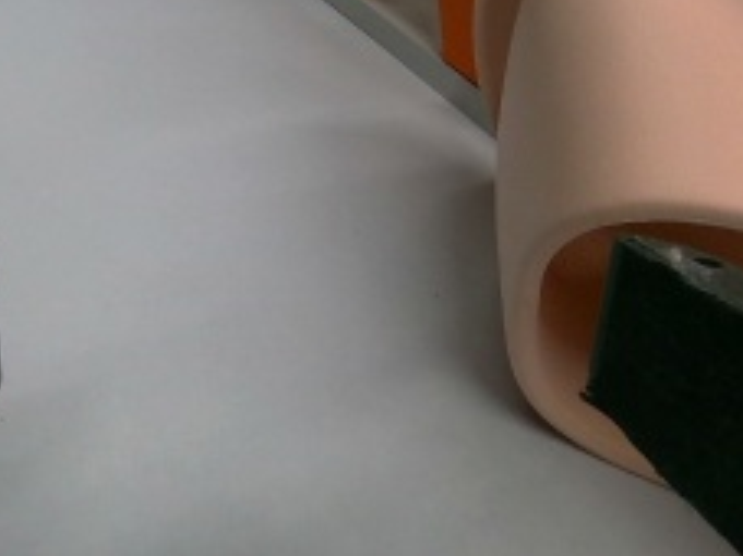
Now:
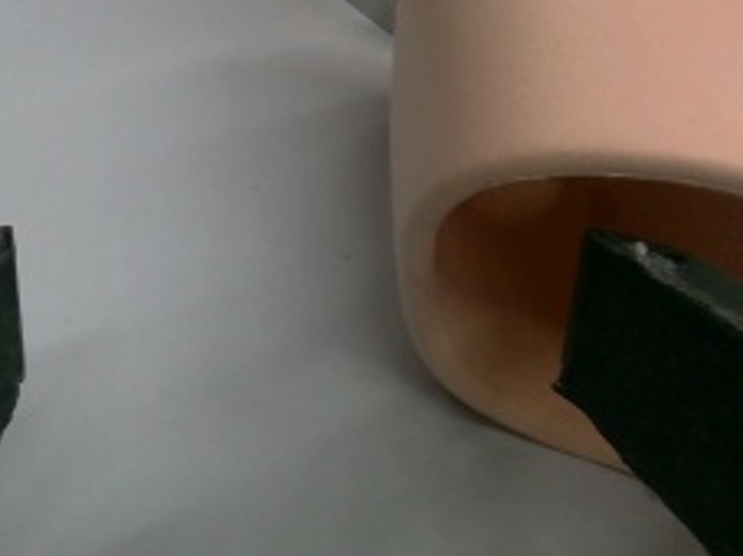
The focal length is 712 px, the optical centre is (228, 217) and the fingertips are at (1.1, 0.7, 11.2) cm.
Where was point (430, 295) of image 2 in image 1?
[534, 322]
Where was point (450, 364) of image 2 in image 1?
[538, 386]
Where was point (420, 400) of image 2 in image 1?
[504, 421]
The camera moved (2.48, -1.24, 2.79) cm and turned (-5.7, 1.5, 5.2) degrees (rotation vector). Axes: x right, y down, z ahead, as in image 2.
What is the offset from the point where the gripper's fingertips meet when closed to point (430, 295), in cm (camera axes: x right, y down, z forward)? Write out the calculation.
Same point in image 1: (534, 322)
Lens distortion: small
Without the rotation = (534, 322) rotated by (5.7, -1.5, -5.2) degrees = (515, 223)
Shift in x = 515 - 430 = 85 px
Pixels from centre = 515 - 228 = 287 px
Depth = (focal length × move right - pixels from centre × move ahead) / shift = (712 × 2.48 - 287 × 2.79) / 85 = (1765.76 - 800.73) / 85 = 965.03 / 85 = 11.4 cm
Right of the camera = (x - centre x) × depth / focal length = (430 - 228) × 11.4 / 712 = 3.2 cm
Down from the camera = (y - centre y) × depth / focal length = (295 - 217) × 11.4 / 712 = 1.2 cm
Offset = (right, down, depth) - fingertips = (3.2, 1.2, 11.4) - (1.1, 0.7, 11.2) = (2.1, 0.5, 0.2) cm
Would the fingertips close on that exact spot? maybe
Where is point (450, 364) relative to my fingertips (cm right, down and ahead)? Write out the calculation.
Same point in image 1: (538, 386)
Lens distortion: small
Without the rotation = (538, 386) rotated by (5.7, -1.5, -5.2) degrees = (522, 284)
Shift in y = 284 - 364 = -80 px
Pixels from centre = 284 - 217 = 67 px
Depth = (focal length × move down - pixels from centre × move ahead) / shift = (712 × (-1.24) - 67 × 2.79) / (-80) = (-882.88 - 186.93) / (-80) = -1069.81 / (-80) = 13.4 cm
Right of the camera = (x - centre x) × depth / focal length = (450 - 228) × 13.4 / 712 = 4.2 cm
Down from the camera = (y - centre y) × depth / focal length = (364 - 217) × 13.4 / 712 = 2.8 cm
Offset = (right, down, depth) - fingertips = (4.2, 2.8, 13.4) - (1.1, 0.7, 11.2) = (3.1, 2.1, 2.2) cm
Would the fingertips close on that exact spot? no
